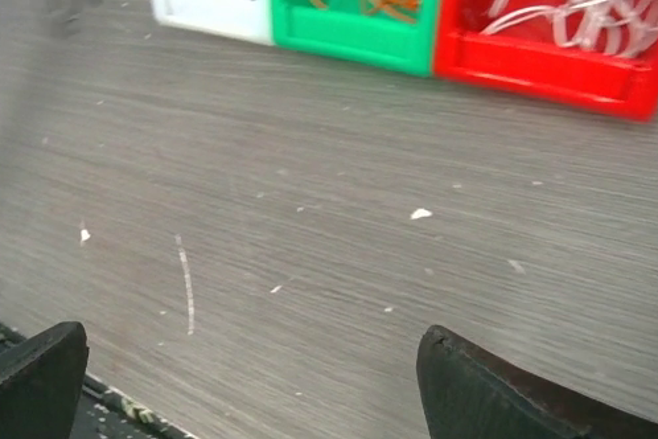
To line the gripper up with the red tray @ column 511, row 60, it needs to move 14 centimeters right.
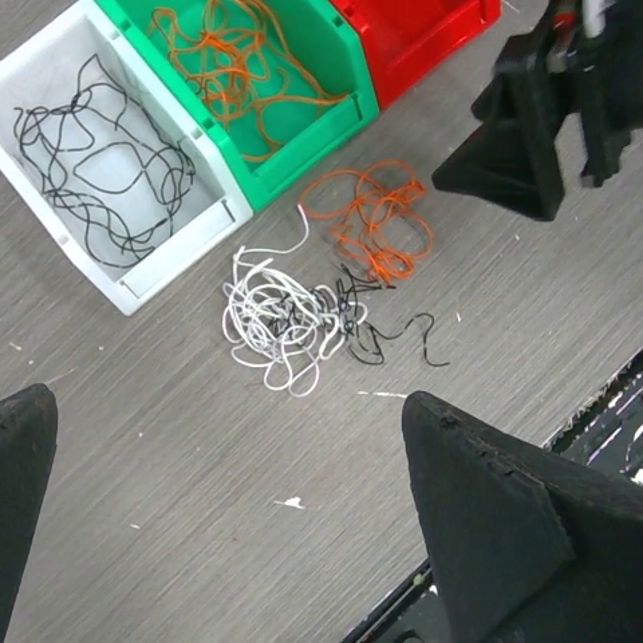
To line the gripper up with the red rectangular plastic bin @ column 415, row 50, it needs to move 13 centimeters right.
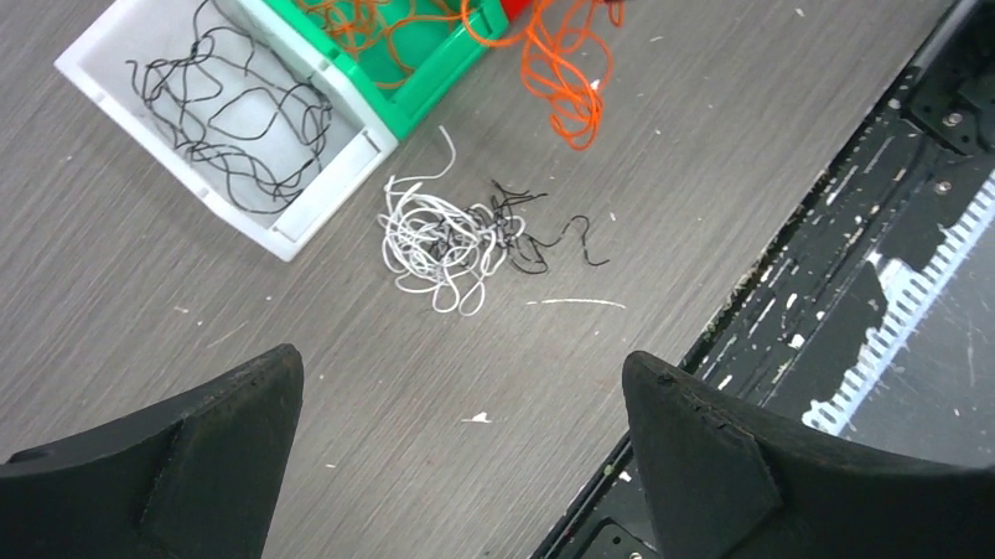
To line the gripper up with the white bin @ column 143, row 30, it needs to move 21 centimeters left.
